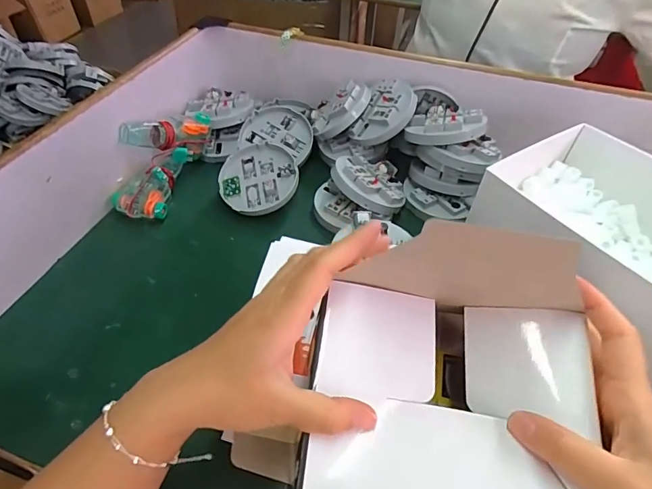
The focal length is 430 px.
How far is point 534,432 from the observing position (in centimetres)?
24.9

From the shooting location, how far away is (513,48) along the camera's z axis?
0.782 m

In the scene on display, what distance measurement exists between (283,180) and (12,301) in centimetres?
33.2

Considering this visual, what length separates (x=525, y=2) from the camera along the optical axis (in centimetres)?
74.7

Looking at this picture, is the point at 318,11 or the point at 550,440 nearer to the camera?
the point at 550,440

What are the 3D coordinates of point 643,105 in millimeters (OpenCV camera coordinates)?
(408, -180, 568)

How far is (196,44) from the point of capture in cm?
62.1

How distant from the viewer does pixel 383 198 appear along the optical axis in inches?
21.27

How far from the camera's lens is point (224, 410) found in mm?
246

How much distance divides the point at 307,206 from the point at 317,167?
0.290 ft

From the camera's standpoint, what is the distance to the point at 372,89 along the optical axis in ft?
2.003

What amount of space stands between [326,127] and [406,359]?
41.3 centimetres

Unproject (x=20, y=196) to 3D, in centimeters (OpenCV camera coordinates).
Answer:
(-30.3, -4.8, 41.5)

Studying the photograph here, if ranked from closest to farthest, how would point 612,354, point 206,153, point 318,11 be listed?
point 612,354, point 206,153, point 318,11

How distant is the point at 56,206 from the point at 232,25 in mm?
387

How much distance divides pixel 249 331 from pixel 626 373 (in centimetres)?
21.8

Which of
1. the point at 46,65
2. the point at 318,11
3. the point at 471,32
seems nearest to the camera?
the point at 471,32

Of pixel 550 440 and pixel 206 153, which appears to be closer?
pixel 550 440

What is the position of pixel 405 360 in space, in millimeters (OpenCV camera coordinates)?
(51, 75, 281)

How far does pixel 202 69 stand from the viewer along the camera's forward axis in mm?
650

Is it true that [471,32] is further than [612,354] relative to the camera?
Yes

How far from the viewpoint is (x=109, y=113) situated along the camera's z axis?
0.503 meters

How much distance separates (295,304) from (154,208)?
354mm
